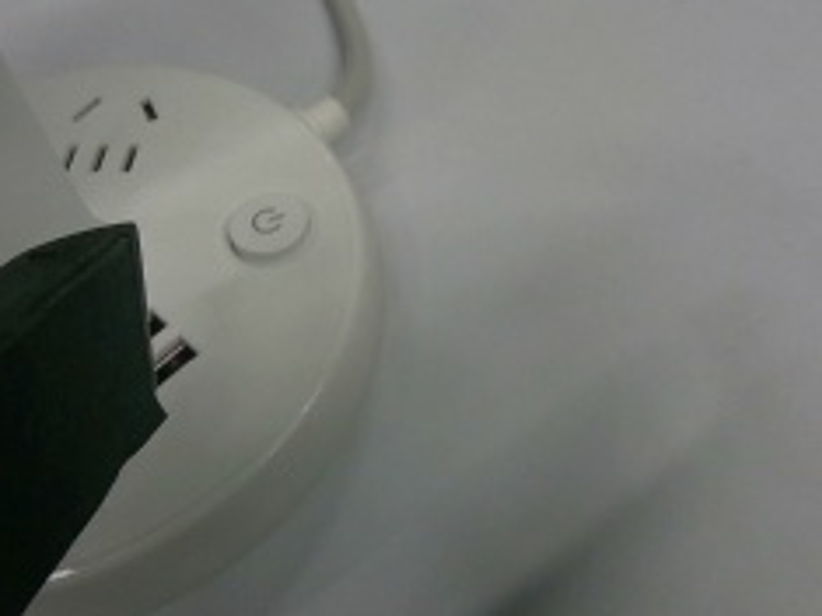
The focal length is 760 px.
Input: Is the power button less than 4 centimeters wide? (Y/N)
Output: Y
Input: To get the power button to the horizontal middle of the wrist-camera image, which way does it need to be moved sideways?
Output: Right
